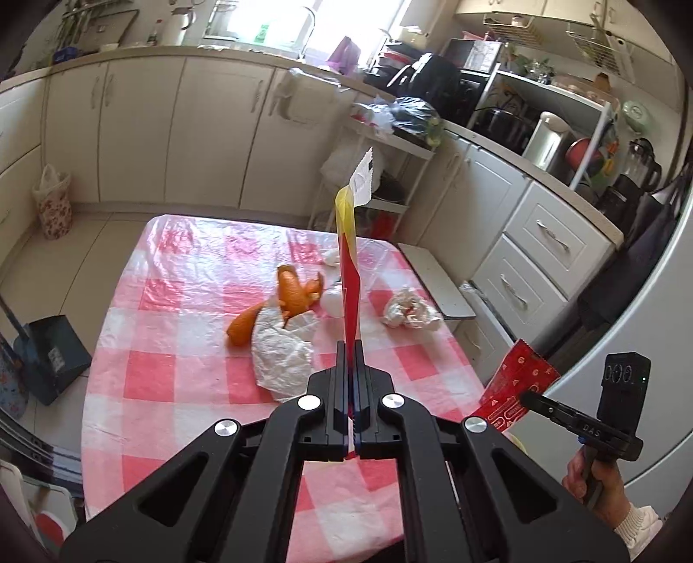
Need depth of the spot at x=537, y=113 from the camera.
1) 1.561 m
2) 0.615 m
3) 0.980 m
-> 3
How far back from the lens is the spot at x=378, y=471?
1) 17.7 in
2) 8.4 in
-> 2
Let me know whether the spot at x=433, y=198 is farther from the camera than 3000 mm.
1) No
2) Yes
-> 1
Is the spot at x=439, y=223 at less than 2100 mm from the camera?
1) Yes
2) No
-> 1
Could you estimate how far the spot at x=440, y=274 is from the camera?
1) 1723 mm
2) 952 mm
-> 2
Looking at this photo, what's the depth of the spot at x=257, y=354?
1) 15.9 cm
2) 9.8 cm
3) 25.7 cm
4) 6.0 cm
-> 3
